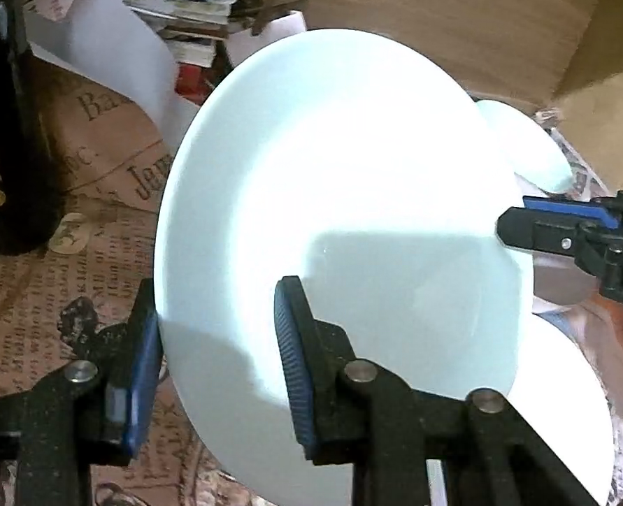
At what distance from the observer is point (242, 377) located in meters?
0.121

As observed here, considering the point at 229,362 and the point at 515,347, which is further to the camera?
the point at 515,347

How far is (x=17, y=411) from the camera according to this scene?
2.59 inches

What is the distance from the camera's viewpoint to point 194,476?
0.616 ft

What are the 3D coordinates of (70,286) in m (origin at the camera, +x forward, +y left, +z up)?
(0.225, 0.139, -0.024)

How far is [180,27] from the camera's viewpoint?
0.257m

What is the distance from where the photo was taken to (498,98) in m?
0.533

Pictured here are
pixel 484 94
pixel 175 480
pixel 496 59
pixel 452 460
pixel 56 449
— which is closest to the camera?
pixel 56 449

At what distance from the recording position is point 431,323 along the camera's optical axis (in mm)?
181

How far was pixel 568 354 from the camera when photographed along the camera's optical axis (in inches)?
10.58

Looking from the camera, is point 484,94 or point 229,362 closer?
point 229,362

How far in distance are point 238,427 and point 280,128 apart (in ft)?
0.321

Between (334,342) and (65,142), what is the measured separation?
0.744 ft

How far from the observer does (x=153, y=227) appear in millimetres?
268

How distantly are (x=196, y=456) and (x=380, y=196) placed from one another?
152 millimetres

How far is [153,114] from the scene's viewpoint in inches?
10.22

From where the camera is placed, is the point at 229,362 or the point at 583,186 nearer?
the point at 229,362

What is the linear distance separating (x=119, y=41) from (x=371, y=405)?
0.251 m

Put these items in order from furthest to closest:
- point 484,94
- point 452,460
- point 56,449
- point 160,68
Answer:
point 484,94
point 160,68
point 452,460
point 56,449

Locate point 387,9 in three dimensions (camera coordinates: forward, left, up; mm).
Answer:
(397, -90, 249)

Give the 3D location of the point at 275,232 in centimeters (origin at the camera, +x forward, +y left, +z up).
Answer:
(14.2, 1.2, 0.7)

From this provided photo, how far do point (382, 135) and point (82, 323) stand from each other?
7.37 inches

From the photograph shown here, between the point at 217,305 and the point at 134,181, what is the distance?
17.7 cm
